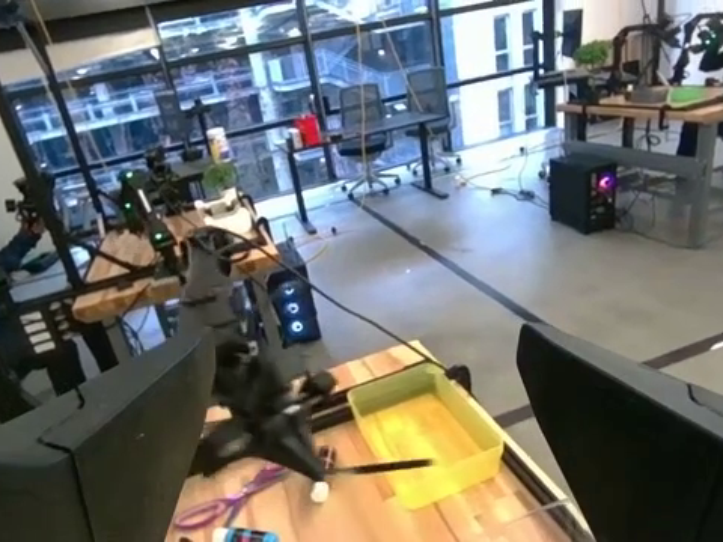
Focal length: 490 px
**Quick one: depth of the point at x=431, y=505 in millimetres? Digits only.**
761

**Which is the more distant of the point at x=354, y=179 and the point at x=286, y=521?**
point at x=354, y=179

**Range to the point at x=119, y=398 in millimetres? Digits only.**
70

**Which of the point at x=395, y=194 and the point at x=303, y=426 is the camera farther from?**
point at x=395, y=194

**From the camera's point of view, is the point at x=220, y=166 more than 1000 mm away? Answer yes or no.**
yes

